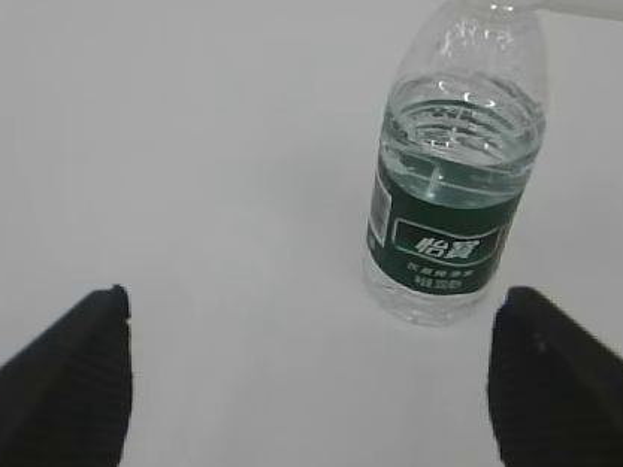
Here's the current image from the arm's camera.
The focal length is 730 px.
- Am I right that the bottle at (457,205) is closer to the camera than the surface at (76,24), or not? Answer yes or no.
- Yes
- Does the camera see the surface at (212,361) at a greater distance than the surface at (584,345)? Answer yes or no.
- Yes
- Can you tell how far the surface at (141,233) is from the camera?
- About 36.2 cm
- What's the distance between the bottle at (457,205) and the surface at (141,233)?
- About 16.4 cm
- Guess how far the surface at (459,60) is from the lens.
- About 24.7 cm
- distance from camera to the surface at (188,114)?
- About 42.5 cm
